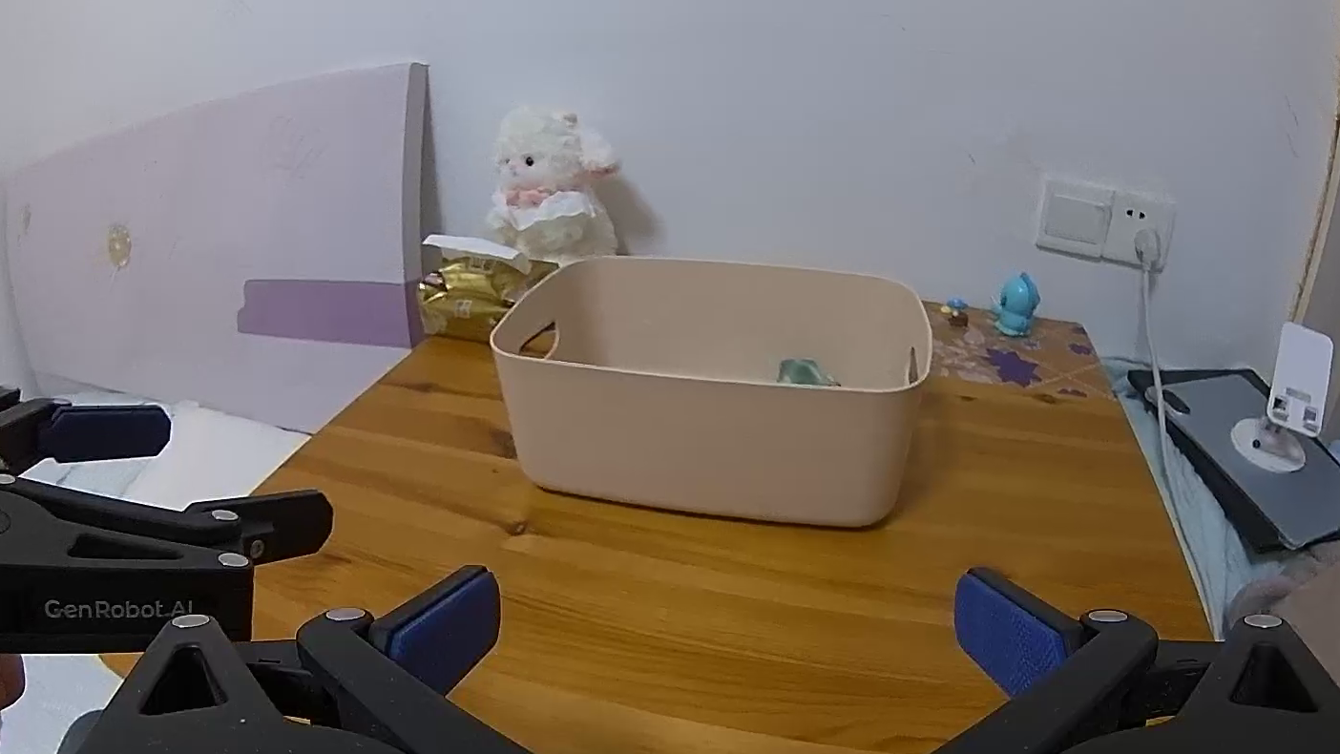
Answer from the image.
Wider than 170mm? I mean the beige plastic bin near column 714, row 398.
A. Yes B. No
A
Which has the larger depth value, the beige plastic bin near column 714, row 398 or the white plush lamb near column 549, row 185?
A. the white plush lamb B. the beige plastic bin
A
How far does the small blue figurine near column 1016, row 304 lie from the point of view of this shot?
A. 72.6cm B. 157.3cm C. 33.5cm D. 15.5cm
A
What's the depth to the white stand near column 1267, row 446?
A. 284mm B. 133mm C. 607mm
C
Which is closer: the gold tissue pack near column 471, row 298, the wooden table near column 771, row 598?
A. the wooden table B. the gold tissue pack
A
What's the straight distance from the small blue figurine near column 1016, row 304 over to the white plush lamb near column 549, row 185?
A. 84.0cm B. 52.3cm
B
